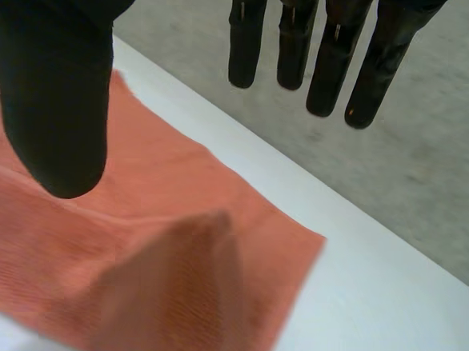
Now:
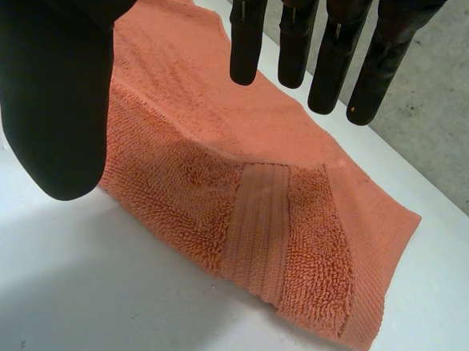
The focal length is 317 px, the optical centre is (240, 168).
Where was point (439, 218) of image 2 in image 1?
[350, 232]
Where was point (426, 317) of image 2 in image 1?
[328, 336]
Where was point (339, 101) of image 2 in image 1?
[254, 134]
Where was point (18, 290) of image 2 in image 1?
out of view
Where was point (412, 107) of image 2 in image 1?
[317, 133]
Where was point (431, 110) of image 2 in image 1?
[333, 134]
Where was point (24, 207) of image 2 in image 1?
out of view
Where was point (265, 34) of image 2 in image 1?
[177, 80]
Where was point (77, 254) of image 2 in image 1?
out of view
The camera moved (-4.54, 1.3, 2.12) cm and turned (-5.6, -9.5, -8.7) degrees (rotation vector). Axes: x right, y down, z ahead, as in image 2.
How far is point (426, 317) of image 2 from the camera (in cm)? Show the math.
Same point in image 1: (328, 336)
Lens distortion: small
Corrected for the turn = (328, 336) rotated by (5.6, 9.5, 8.7) degrees = (357, 321)
Shift in x = 357 − 426 = -69 px
Pixels from centre = 357 − 240 = 117 px
Depth = (focal length × move right − pixels from centre × move ahead) ÷ shift = (317 × (-4.54) − 117 × 2.12) ÷ (-69) = (-1439.18 − 248.04) ÷ (-69) = -1687.22 ÷ (-69) = 24.5 cm
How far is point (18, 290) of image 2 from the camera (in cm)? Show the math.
Same point in image 1: out of view, so can't triangulate
Depth by eye ≈ 10.9 cm
